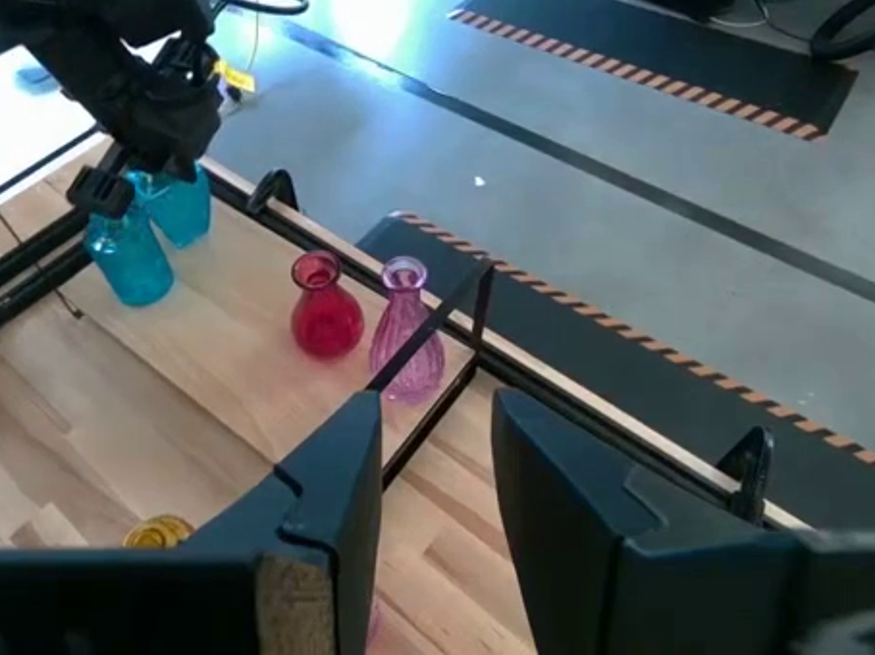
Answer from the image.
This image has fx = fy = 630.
| the red vase at pixel [324, 320] measured width | 59 mm |
| depth reading for the red vase at pixel [324, 320] | 564 mm |
| d(the red vase at pixel [324, 320], the ribbed pink vase at pixel [415, 384]) | 99 mm |
